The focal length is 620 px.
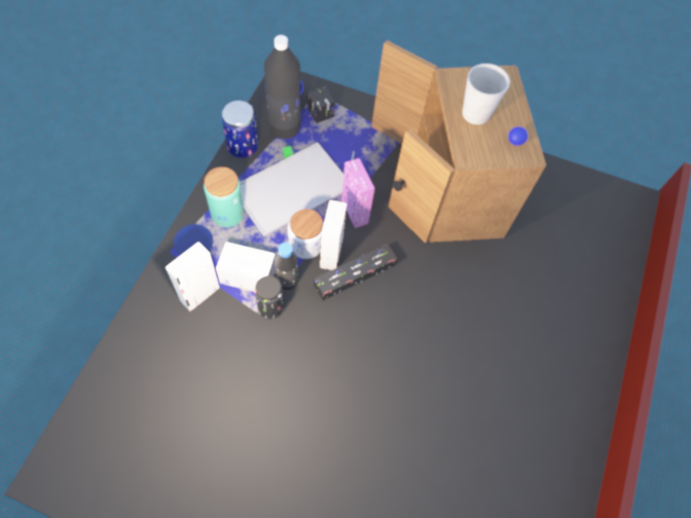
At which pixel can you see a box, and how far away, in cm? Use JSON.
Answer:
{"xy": [244, 266], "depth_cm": 143.1}

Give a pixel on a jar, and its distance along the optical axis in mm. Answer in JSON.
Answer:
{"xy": [305, 233], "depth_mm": 1448}

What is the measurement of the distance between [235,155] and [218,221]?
0.708 ft

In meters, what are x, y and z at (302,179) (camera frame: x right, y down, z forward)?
(-0.113, -0.211, 1.643)

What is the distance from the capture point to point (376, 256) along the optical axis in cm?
151.2

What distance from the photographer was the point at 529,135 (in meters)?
1.365

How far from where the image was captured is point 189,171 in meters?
2.697

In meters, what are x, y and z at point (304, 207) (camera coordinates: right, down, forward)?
(-0.105, -0.134, 1.604)

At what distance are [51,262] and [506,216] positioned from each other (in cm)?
183.3

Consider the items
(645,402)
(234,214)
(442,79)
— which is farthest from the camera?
(234,214)

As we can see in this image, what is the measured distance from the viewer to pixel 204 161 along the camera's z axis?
2.723 metres

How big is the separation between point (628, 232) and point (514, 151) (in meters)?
0.491

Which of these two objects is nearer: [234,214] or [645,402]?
[645,402]

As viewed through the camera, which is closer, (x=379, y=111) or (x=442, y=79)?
(x=442, y=79)

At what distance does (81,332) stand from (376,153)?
1.379 metres

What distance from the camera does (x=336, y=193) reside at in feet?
5.343

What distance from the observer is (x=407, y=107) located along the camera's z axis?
158.7 centimetres

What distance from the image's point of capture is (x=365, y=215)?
5.086 feet

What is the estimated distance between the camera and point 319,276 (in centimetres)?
147.7

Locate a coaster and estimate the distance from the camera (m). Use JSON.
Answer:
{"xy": [191, 237], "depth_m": 1.543}
